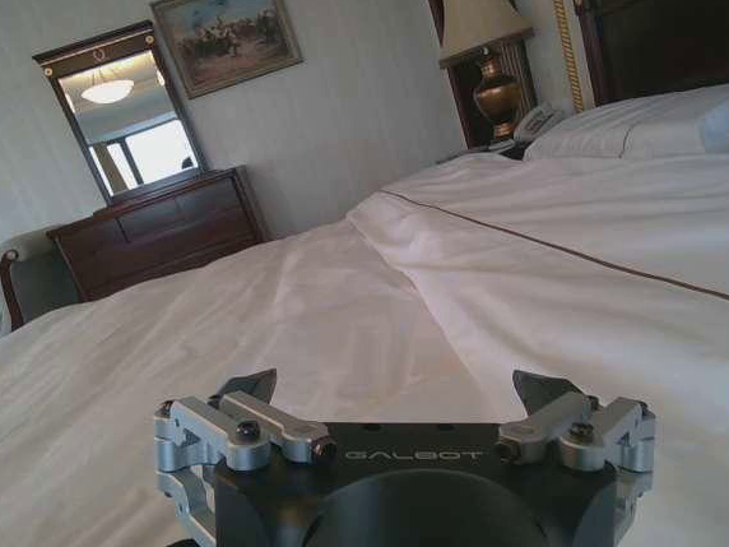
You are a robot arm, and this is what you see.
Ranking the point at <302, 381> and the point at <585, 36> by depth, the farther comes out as the point at <585, 36>.
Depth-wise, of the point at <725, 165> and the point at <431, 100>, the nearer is the point at <725, 165>.
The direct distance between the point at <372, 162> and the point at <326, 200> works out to 1.4 ft.
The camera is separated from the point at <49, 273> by 9.5 ft.
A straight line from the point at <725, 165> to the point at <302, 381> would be 1.7 ft long.
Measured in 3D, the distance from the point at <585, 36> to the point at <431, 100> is 5.8 ft.
